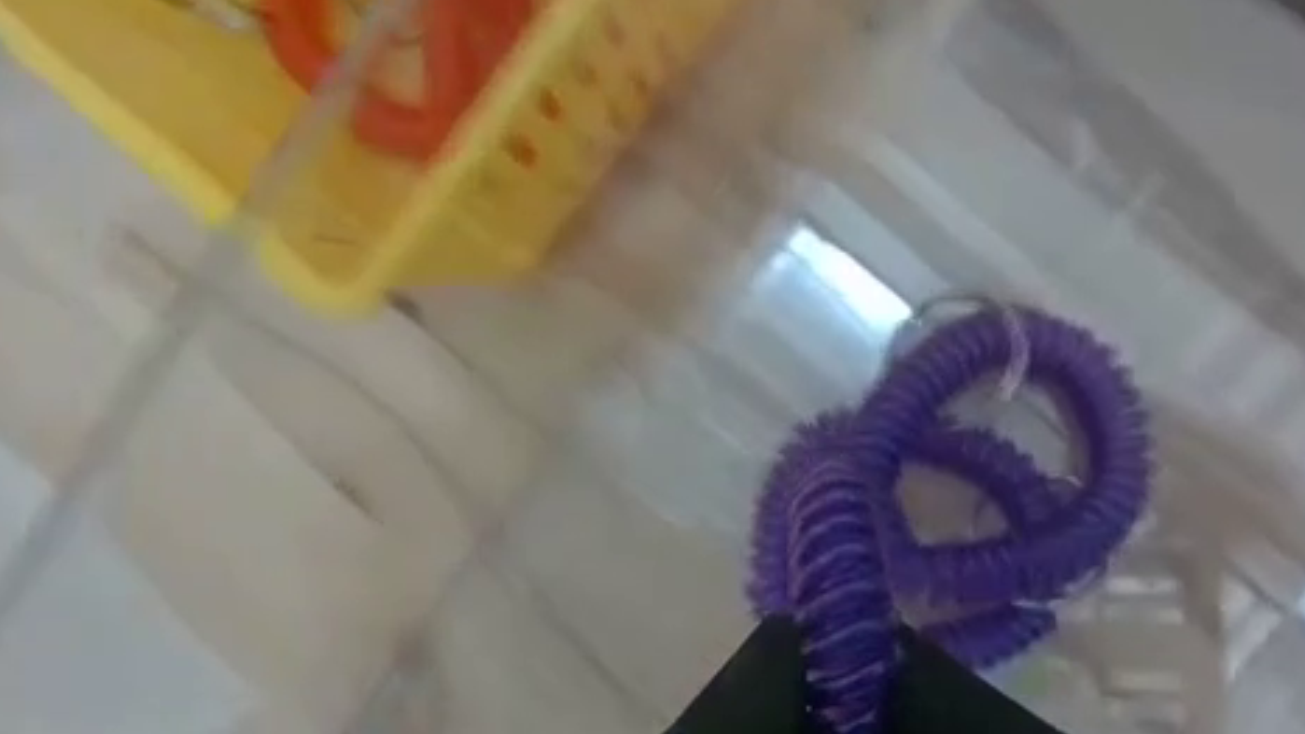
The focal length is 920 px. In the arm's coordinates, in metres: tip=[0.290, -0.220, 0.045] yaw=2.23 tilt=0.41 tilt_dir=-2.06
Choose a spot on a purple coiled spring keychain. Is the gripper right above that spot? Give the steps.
Purple coiled spring keychain: pixel (973, 572)
Going straight down, the gripper lands at: (864, 606)
Offset right in the image ≈ 0.018 m
Offset up in the image ≈ 0.007 m
Image right, in the arm's axes = (cos(yaw), sin(yaw)) = (cos(2.23), sin(2.23)) = (-0.612, 0.790)
Image up, in the arm's axes = (-sin(yaw), cos(yaw)) = (-0.790, -0.612)
Move = offset right · image right + offset up · image up = 0.018 · (-0.612, 0.790) + 0.007 · (-0.790, -0.612) = (-0.017, 0.010) m
New position = tip + move = (0.290, -0.220) + (-0.017, 0.010) = (0.273, -0.210) m
Distance to move = √((-0.017)² + 0.010²) = 0.01972 m
Lined up (within 0.02 m)? 0.01972 < 0.02, so yes
